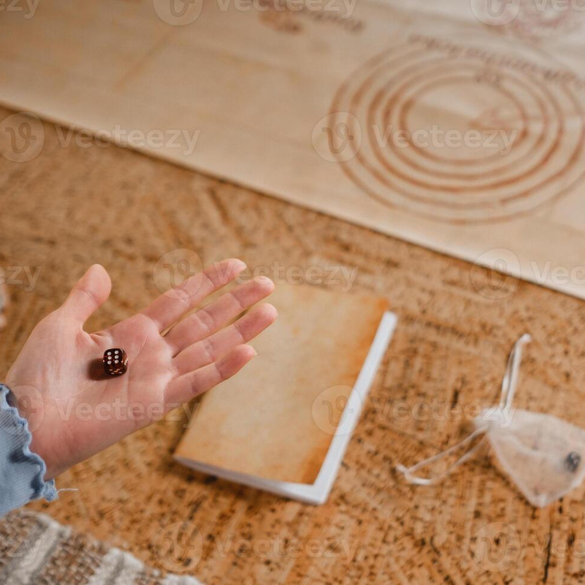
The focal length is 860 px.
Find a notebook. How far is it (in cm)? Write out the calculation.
Location: (293, 394)
Edges: (231, 480), (368, 295)
Span in the image = √((368 − 231)² + (480 − 295)²) = 230 px
Real span ≈ 19.5 cm
Depth = focal length × real span / span in the image = 860 × 19.5 / 230 = 72.9 cm
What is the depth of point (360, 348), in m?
0.75
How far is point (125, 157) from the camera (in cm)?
94.7
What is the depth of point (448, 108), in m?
0.99
